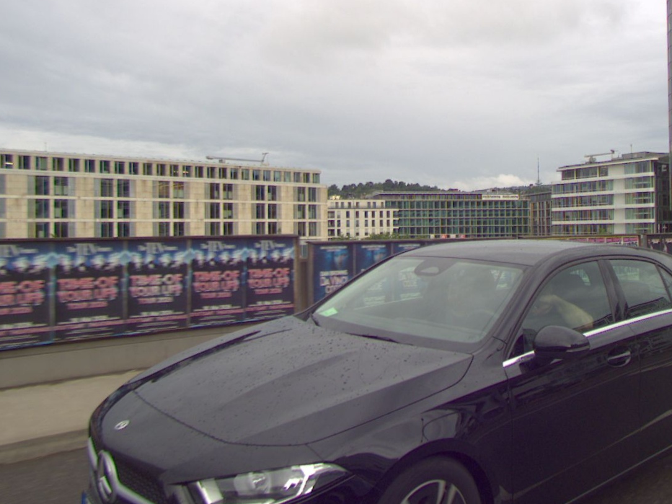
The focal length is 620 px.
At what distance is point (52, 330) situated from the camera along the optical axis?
5.54 meters

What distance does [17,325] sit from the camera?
213 inches

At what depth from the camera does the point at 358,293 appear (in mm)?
3996

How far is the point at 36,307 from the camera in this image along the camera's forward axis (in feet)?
18.0

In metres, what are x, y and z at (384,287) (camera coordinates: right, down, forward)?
(0.33, 0.23, 4.07)

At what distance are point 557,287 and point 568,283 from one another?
0.07 meters

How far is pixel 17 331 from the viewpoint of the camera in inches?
213

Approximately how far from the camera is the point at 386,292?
404cm

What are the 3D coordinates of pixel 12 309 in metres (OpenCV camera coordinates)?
(-2.69, 0.45, 5.38)

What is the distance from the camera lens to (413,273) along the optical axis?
4.17 m

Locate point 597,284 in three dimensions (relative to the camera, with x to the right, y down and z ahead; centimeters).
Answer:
(219, 26, 502)

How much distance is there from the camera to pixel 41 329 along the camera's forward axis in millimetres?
5508

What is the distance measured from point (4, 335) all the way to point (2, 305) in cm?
24

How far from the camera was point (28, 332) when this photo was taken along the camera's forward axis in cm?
544
